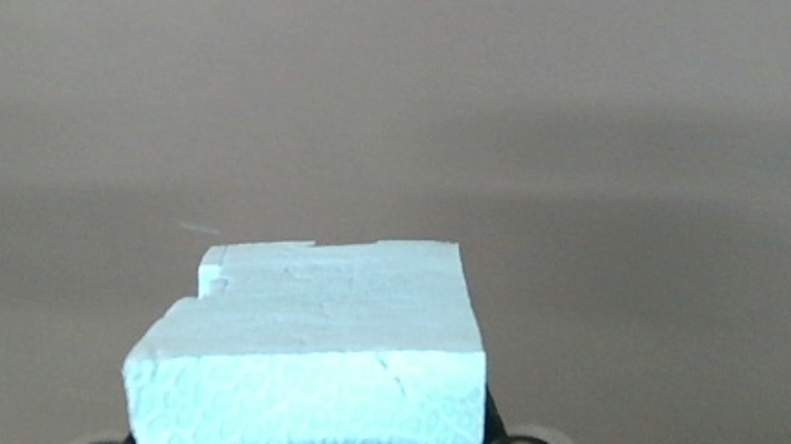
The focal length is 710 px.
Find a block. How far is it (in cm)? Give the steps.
Pixel: (307, 393)
Edges: (129, 412), (483, 412)
Span in the image = 483 - 129 = 354 px
True span: about 5.7 cm
Depth = focal length * true span / span in the image = 710 * 5.7 / 354 = 11.4 cm
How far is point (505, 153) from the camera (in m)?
0.375
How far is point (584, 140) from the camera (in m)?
0.372
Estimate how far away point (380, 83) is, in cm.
37.0
